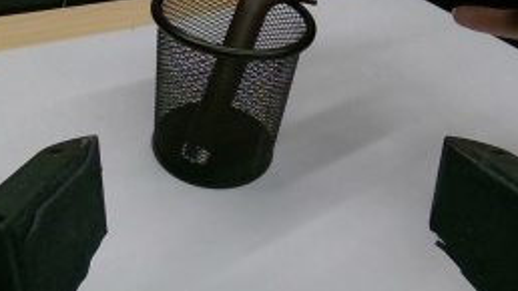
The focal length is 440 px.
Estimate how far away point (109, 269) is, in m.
0.22
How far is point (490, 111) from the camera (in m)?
0.39
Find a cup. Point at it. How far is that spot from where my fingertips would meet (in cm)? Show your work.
Where the fingertips would meet: at (280, 185), depth ≈ 11.2 cm
Cup: at (231, 79), depth ≈ 21.7 cm
Forward = object depth − fingertip depth = 21.7 − 11.2 = 10.5 cm
Right of the fingertips ≈ -1.4 cm
Down from the fingertips ≈ -4.7 cm
Distance = √(forward² + right² + down²) = √(10.5² + (-1.4)² + (-4.7)²) = 11.6 cm
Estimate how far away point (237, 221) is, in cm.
25.4
